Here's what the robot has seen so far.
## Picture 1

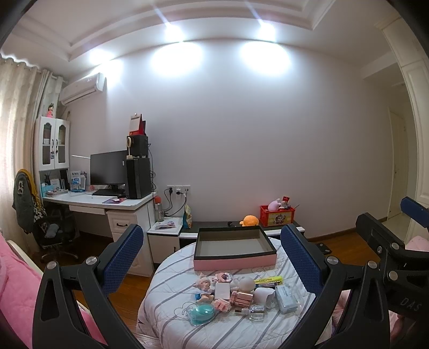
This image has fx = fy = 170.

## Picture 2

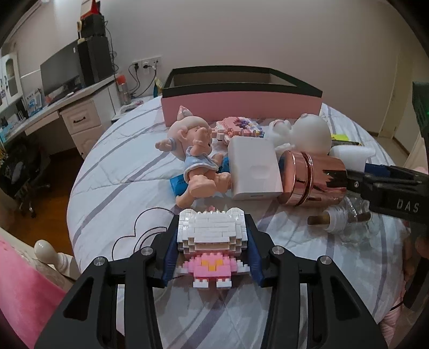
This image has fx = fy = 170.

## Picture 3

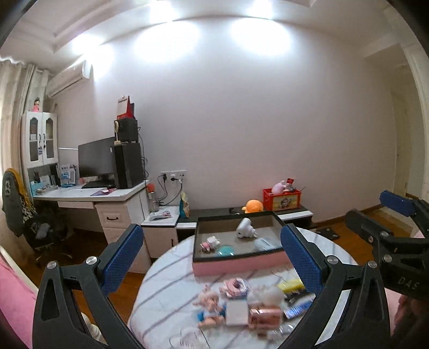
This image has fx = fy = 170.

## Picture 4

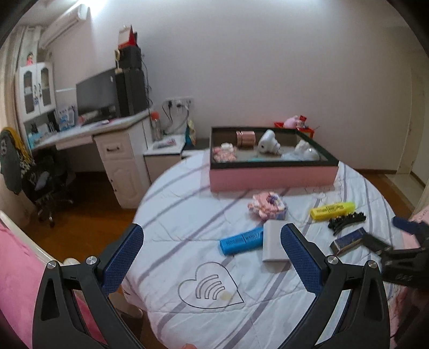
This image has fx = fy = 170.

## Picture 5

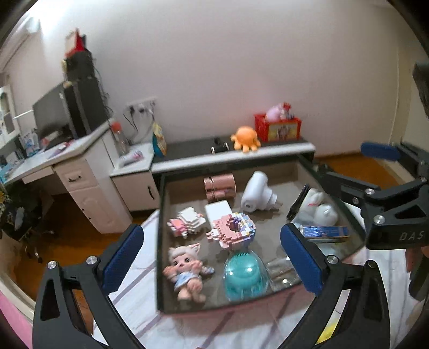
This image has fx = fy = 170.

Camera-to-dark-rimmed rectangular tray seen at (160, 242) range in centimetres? 19.1 centimetres
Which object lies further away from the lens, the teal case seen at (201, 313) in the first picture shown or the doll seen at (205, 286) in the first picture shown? the doll
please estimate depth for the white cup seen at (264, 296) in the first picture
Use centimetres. 30.8 centimetres
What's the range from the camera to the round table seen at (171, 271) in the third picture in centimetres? 36.0 centimetres
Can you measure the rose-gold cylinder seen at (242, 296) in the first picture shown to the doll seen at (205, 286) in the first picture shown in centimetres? 9.5 centimetres
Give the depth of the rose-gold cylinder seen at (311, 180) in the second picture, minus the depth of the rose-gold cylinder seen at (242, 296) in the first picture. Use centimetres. -21.3 centimetres
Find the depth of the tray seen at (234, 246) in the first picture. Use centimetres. 63.3 centimetres
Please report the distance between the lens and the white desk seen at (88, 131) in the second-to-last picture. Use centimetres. 90.5 centimetres
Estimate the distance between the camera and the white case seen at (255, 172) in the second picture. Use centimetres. 12.2 centimetres
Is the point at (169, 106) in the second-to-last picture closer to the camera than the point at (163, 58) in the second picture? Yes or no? no
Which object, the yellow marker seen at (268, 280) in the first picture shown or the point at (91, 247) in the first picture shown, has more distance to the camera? the point at (91, 247) in the first picture shown
